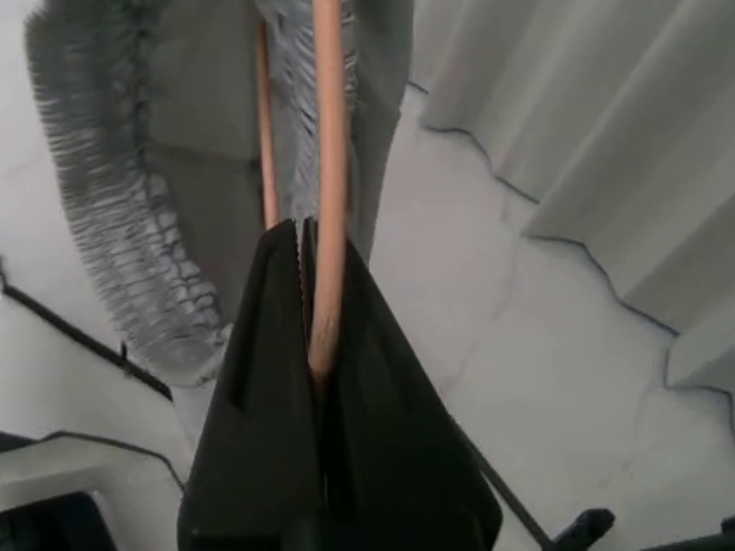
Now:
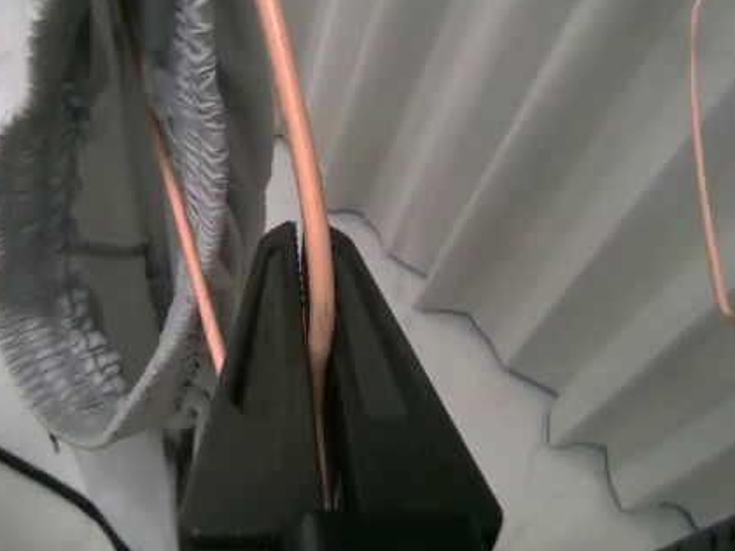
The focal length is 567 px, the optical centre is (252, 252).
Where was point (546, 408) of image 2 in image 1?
[665, 347]
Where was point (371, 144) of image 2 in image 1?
[488, 56]
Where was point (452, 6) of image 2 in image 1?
out of view
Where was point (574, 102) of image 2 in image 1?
out of view
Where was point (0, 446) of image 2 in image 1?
[107, 346]
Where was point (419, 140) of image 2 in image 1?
[544, 51]
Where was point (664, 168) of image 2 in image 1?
out of view
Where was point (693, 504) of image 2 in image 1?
out of view
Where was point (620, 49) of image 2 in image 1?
out of view
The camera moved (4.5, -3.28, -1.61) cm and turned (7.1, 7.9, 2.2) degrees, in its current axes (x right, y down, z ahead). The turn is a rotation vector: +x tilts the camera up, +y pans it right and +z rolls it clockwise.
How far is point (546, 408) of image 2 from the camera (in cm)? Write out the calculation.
In image 1: (665, 347)
Lens distortion: too large to triangulate
Estimated depth ~ 127.5 cm
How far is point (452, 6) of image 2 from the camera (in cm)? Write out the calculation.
In image 1: out of view, so can't triangulate
Estimated depth ~ 117.1 cm
